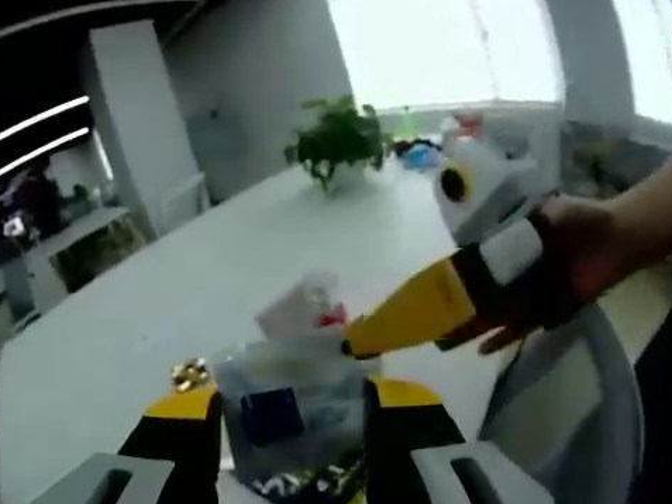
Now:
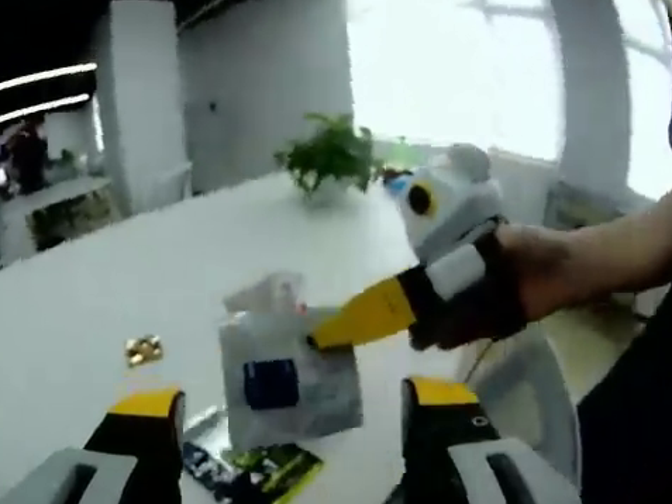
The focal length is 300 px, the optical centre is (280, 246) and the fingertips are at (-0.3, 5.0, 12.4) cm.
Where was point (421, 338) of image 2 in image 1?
[462, 333]
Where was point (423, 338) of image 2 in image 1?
[464, 333]
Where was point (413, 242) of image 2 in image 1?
[450, 228]
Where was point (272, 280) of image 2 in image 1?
[304, 287]
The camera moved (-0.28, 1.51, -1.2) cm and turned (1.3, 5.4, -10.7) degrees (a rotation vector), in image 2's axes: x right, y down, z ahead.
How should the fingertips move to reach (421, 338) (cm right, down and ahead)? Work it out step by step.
In image 1: (462, 333)
Lens distortion: too large to triangulate
Depth by eye ~ 15.7 cm
Right of the camera ~ 8.4 cm
Down from the camera ~ 5.4 cm
From the fingertips = (right, down, depth) - fingertips = (8.4, 5.4, 15.7) - (-0.3, 5.0, 12.4) = (8.7, 0.4, 3.3) cm
Between the fingers? no
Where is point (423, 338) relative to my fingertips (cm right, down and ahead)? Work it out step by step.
In image 1: (464, 333)
Lens distortion: too large to triangulate
Depth by eye ~ 15.7 cm
Right of the camera ~ 8.5 cm
Down from the camera ~ 5.4 cm
From the fingertips = (right, down, depth) - fingertips = (8.5, 5.4, 15.7) - (-0.3, 5.0, 12.4) = (8.8, 0.4, 3.3) cm
Between the fingers? no
